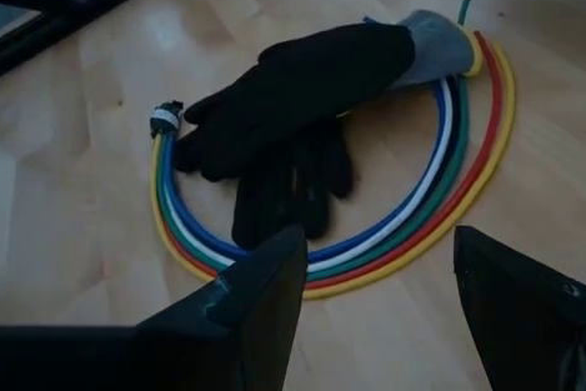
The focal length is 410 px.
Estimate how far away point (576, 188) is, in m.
0.218
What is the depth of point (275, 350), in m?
0.075
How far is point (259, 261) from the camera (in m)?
0.080
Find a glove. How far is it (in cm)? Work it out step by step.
Location: (288, 184)
Opposite edges: (236, 201), (351, 171)
Apparent span = sqrt((351 - 236)^2 + (201 - 171)^2) = 119 px
Actual span: about 7.9 cm
Distance = focal length * actual span / apparent span = 410 * 7.9 / 119 = 27.2 cm
